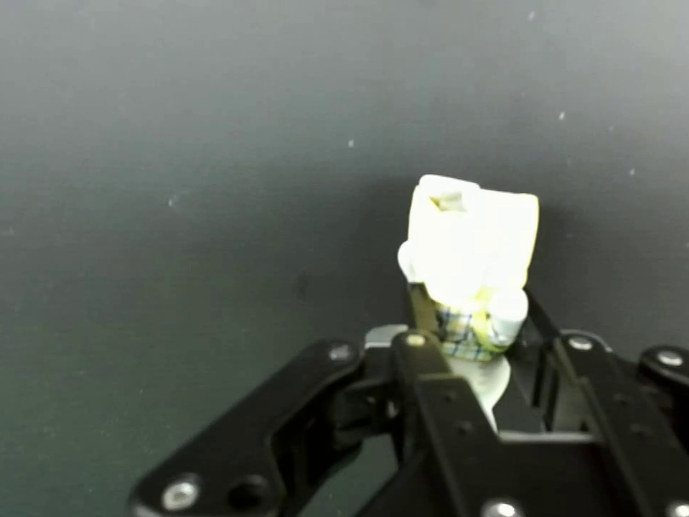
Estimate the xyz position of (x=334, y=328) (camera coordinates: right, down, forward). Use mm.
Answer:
(-4, 26, 196)

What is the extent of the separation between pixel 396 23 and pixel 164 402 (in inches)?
6.60

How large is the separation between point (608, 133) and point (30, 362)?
0.230 m

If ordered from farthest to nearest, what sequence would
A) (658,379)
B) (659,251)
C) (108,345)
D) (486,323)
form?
(108,345) → (659,251) → (486,323) → (658,379)

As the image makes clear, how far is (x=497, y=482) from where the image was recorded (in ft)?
0.240

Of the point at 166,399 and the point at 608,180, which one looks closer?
the point at 608,180

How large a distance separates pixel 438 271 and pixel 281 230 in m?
0.061

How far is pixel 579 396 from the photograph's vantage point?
10.3cm

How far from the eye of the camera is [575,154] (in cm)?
16.3

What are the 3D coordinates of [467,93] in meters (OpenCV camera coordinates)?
(0.038, -0.051, 0.161)

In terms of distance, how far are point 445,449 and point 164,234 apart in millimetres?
140

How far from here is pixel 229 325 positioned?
0.661 feet

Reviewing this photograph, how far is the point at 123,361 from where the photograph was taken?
0.213 metres

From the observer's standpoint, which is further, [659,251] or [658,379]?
[659,251]

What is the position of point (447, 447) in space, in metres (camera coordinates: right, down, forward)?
(0.016, 0.030, 0.082)

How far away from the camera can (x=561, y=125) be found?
0.160 m

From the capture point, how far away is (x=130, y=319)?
0.206 meters

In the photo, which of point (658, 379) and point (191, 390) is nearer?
point (658, 379)

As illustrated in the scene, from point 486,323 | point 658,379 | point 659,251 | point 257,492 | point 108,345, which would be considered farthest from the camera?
point 108,345

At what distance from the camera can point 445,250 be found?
15.0 centimetres

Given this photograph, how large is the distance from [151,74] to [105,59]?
0.049ft

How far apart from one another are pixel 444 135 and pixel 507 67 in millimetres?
27

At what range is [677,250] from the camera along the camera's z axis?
0.170m
